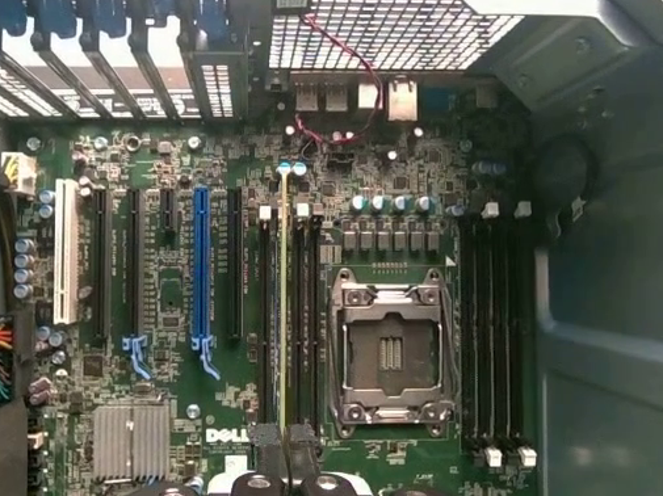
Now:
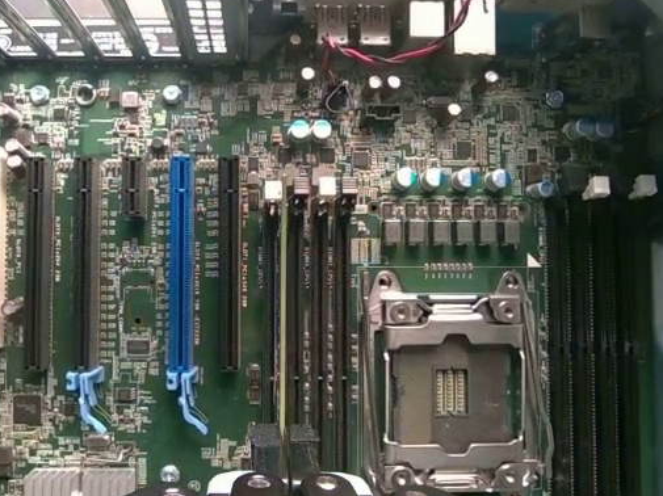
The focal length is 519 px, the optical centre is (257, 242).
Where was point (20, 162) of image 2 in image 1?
[89, 192]
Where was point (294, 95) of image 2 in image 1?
[281, 143]
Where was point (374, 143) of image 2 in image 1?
[337, 178]
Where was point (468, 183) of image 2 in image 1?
[402, 206]
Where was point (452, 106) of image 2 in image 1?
[391, 153]
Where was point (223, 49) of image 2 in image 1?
[231, 114]
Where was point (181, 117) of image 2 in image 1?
[201, 159]
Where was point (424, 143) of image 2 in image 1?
[373, 178]
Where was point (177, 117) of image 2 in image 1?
[198, 159]
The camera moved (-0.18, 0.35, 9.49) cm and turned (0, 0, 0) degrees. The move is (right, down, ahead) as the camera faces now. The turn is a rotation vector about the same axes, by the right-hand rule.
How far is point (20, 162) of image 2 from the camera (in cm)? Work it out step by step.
Same point in image 1: (89, 192)
Lens distortion: small
With the camera's turn undone = (89, 192) rotated by (0, 0, 0) degrees = (89, 192)
Shift in x = 89 − 20 = 69 px
Pixels from centre = 89 − 257 = -168 px
Depth = (focal length × move right − pixels from centre × move ahead) ÷ shift = (519 × (-0.18) − (-168) × 9.49) ÷ 69 = (-93.42 − (-1594.32)) ÷ 69 = 1500.9 ÷ 69 = 21.8 cm
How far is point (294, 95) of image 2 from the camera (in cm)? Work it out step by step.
Same point in image 1: (281, 143)
Lens distortion: small
With the camera's turn undone = (281, 143) rotated by (0, 0, 0) degrees = (281, 143)
Shift in y = 143 − 95 = 48 px
Pixels from centre = 143 − 242 = -99 px
Depth = (focal length × move down − pixels from centre × move ahead) ÷ shift = (519 × 0.35 − (-99) × 9.49) ÷ 48 = (181.65 − (-939.51)) ÷ 48 = 1121.16 ÷ 48 = 23.4 cm
